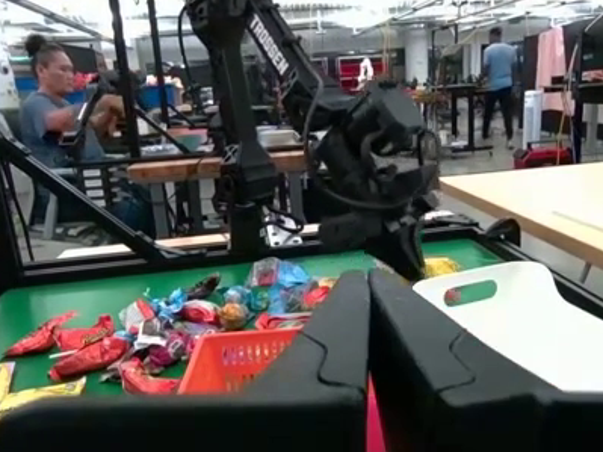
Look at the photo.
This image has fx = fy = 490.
**Question:** Depth reading at pixel x=593, y=126, in m?
**Answer:** 3.66m

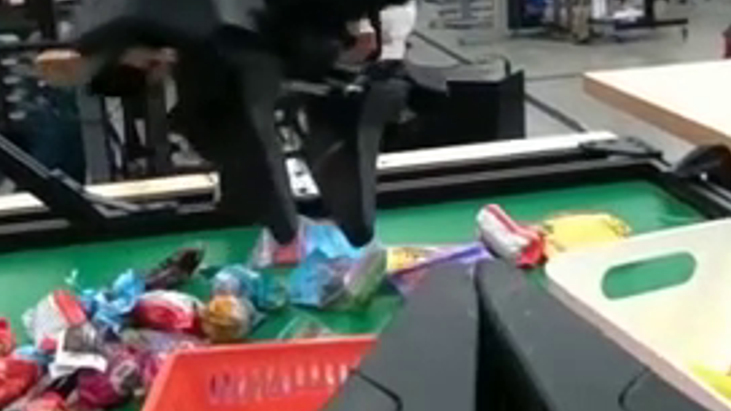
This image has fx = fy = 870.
**Question:** Depth reading at pixel x=595, y=369, in m?
**Answer:** 0.08m

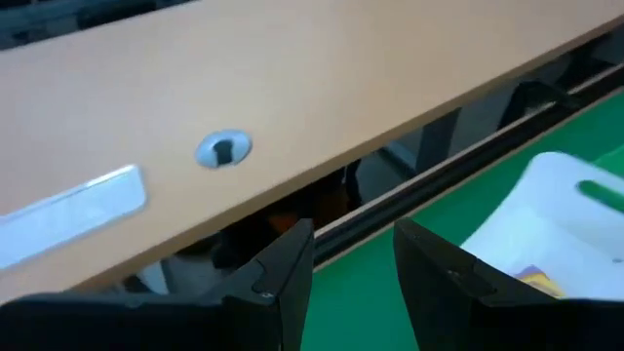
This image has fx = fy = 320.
**Question:** Depth reading at pixel x=493, y=88, in m?
**Answer:** 0.50m

